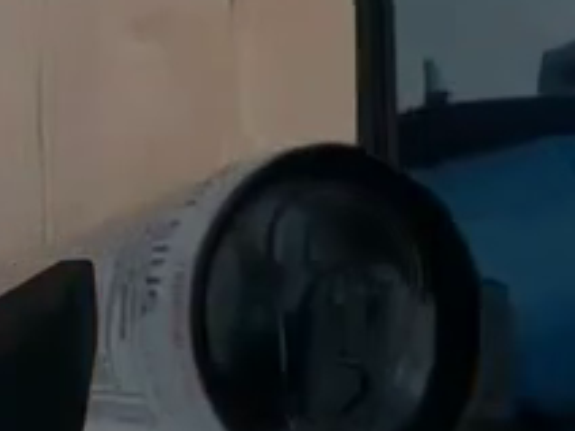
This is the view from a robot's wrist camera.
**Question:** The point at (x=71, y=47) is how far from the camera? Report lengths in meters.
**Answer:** About 0.291 m

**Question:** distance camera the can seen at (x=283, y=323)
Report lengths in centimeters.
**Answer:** About 13.8 cm

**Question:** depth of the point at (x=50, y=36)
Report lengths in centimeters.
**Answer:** About 28.7 cm

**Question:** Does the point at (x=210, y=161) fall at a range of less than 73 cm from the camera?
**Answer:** Yes

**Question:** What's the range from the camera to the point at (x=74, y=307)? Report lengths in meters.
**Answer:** About 0.094 m

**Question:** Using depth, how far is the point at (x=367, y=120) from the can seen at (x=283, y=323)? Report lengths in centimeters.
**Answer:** About 22.2 cm

